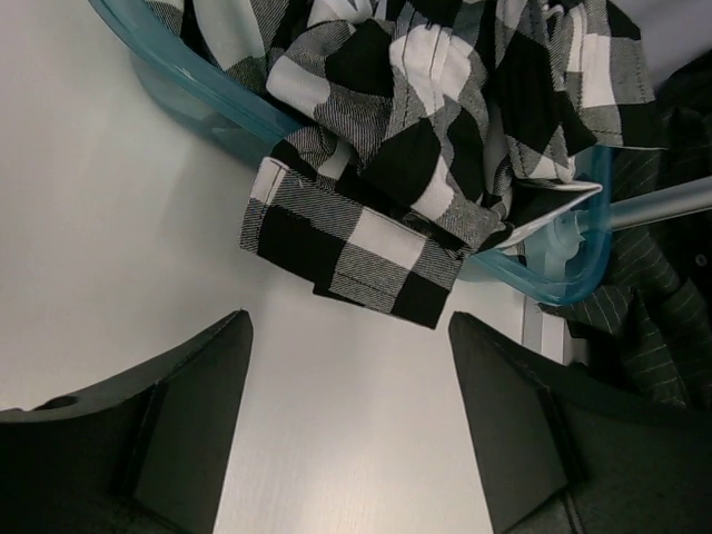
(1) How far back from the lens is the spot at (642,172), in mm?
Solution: 386mm, roughly.
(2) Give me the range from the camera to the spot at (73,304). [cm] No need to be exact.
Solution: Roughly 21cm from the viewpoint.
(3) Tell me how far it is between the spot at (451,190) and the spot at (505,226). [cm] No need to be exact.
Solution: My estimate is 6cm.
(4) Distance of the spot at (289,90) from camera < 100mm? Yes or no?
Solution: No.
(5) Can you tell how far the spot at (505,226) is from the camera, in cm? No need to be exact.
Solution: Roughly 22cm.
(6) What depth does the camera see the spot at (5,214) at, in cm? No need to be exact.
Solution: I'd say 20cm.
